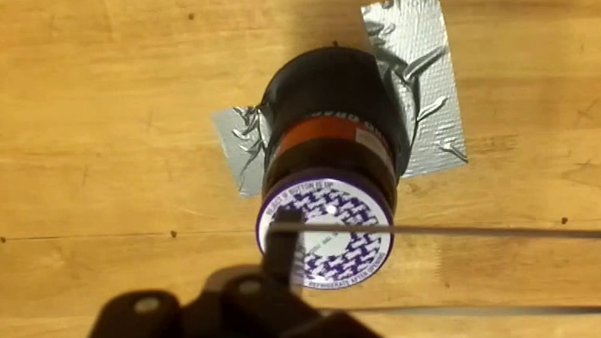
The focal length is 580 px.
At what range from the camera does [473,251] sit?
0.442 metres

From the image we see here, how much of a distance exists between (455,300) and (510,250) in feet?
0.210

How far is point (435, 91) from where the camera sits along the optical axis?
1.252 feet

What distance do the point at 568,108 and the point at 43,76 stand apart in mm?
358

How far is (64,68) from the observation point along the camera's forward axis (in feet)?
1.323

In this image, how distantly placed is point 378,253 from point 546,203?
7.82 inches

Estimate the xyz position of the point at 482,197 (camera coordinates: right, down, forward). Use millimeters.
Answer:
(135, 21, 418)

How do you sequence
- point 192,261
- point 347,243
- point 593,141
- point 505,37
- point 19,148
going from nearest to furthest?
point 347,243 < point 505,37 < point 593,141 < point 19,148 < point 192,261

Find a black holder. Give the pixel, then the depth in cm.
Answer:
[316,83], 35.1 cm

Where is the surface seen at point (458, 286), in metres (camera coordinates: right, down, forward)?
(0.128, 0.095, 0.460)

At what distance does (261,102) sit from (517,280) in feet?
0.809

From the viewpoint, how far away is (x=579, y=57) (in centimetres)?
36.1

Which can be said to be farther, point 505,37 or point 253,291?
point 505,37

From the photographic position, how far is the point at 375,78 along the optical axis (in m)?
0.370

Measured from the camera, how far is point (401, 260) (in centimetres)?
45.3

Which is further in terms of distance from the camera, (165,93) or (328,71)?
(165,93)

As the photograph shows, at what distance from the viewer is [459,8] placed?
0.355 m

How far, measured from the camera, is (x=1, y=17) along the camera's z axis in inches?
15.36
